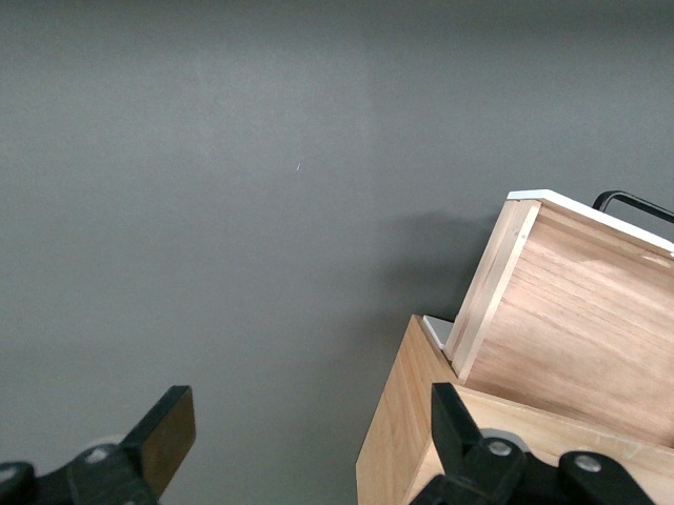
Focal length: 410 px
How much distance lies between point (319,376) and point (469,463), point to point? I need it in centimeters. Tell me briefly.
The Euclidean distance from point (319,376) to point (469,463) measures 51.3 cm.
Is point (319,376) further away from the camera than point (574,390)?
Yes.
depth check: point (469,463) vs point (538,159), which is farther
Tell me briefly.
Given point (469,463) and point (538,159), the farther one from the lens is point (538,159).
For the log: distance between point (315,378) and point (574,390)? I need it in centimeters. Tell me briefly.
The distance of point (315,378) from point (574,390) is about 33.4 cm.
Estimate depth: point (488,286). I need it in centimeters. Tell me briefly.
Along the camera's viewing axis, point (488,286) is 40.5 cm out.
